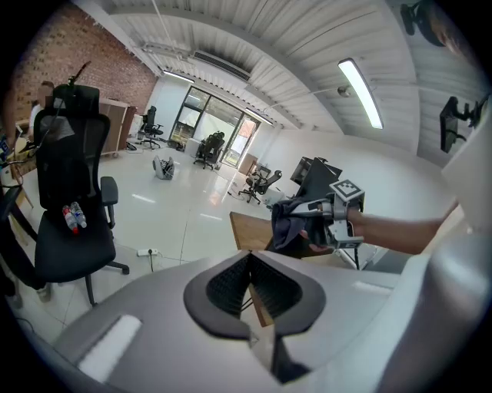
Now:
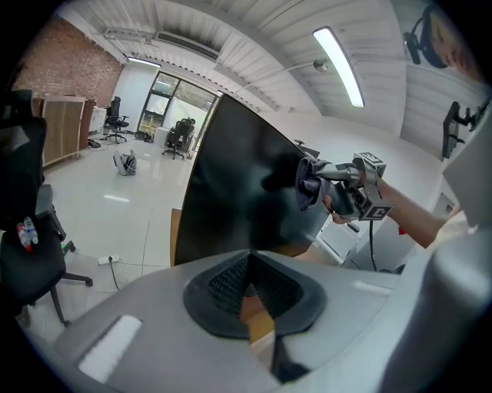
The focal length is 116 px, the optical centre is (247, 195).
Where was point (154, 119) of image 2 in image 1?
[183, 130]
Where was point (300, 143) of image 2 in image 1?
[323, 160]
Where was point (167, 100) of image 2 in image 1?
[198, 113]
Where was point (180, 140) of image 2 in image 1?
[211, 152]
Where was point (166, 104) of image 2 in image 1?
[197, 117]
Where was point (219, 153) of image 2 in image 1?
[310, 182]
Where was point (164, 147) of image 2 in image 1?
[195, 157]
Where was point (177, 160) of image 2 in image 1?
[207, 170]
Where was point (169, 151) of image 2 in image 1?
[199, 161]
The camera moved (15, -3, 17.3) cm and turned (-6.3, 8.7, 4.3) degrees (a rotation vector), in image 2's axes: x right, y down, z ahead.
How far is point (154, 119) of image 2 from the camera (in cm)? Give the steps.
Match in image 1: (183, 130)
Lens distortion: too large to triangulate
Estimated depth: about 319.1 cm
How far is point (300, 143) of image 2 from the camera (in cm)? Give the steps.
Match in image 1: (323, 160)
Lens distortion: too large to triangulate
Estimated depth: about 216.4 cm
